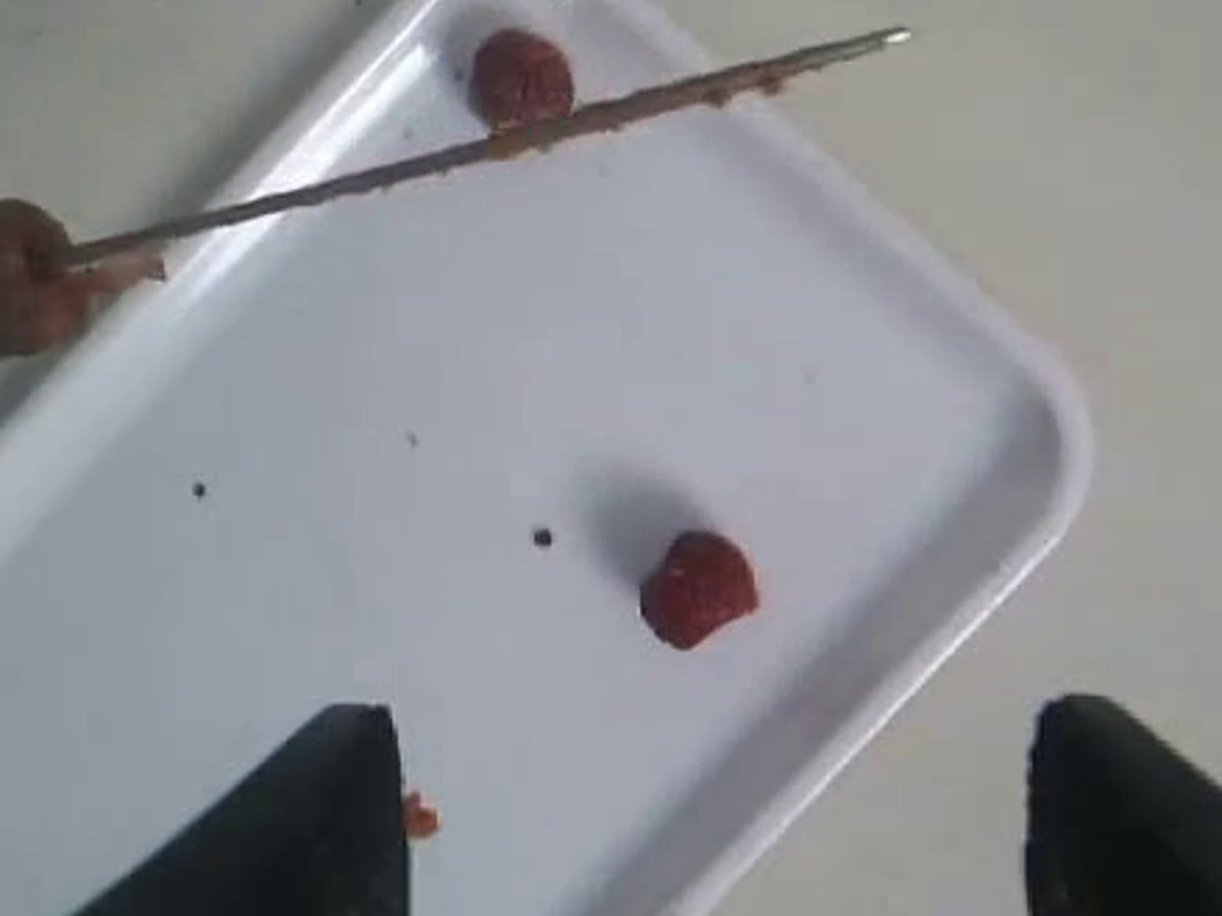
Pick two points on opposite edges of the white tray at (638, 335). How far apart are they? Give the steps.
Real size ≈ 19.3 cm
Edge pixels: (157, 290), (757, 859)
Size in the image = √((757 − 157)² + (859 − 290)²) = 827 px
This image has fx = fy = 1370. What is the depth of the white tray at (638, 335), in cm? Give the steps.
Distance = focal length × real size / size in the image = 1370 × 19.3 / 827 = 32.0 cm
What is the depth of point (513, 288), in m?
0.324
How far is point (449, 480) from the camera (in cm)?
32.1
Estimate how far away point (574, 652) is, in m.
0.314
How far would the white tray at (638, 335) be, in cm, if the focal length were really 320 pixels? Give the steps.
Distance = focal length × real size / size in the image = 320 × 19.3 / 827 = 7.5 cm
